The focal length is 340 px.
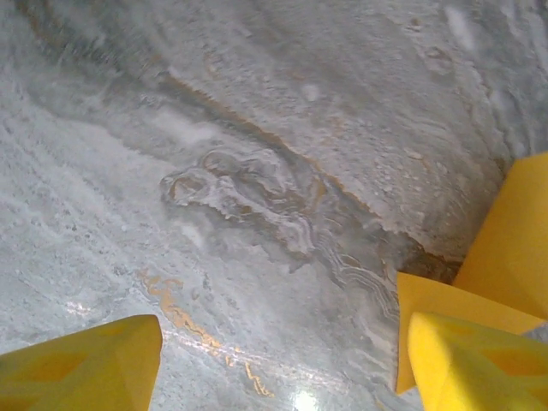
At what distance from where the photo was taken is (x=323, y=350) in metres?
0.23

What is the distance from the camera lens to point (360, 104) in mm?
218

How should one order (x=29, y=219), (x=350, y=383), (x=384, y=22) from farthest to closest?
1. (x=350, y=383)
2. (x=384, y=22)
3. (x=29, y=219)

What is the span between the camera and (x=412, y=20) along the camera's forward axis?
0.716 feet

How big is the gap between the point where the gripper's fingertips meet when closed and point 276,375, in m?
0.16

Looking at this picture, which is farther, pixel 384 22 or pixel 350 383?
pixel 350 383

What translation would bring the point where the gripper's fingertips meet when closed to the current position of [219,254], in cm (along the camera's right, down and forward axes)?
(-3.8, -0.4, 12.0)

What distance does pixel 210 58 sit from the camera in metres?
0.20

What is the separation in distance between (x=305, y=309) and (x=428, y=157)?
0.442ft

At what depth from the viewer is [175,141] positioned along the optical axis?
0.20 metres

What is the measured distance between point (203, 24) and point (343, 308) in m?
0.20

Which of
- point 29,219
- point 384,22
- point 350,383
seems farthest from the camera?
point 350,383

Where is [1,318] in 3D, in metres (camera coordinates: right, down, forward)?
(-0.161, 0.066, 0.193)

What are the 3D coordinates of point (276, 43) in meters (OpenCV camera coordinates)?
(-0.001, -0.099, 0.204)

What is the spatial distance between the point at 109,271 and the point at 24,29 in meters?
0.14

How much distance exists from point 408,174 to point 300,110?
87 mm

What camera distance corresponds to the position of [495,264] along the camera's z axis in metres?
0.22

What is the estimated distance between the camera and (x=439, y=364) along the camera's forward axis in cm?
7.6

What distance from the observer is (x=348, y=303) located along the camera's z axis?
0.23 m

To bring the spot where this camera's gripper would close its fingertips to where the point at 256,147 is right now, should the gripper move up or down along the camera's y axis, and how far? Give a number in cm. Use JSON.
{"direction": "up", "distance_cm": 7.1}

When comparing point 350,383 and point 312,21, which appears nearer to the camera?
point 312,21

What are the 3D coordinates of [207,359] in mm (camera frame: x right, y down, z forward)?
(-46, 101, 220)

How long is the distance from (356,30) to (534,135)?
15.6cm

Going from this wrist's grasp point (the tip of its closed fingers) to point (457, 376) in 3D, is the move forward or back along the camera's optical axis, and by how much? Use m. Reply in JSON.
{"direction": "back", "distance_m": 0.025}

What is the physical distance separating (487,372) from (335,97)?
0.18 m

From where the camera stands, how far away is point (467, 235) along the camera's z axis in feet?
0.81

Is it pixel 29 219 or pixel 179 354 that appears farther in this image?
pixel 179 354
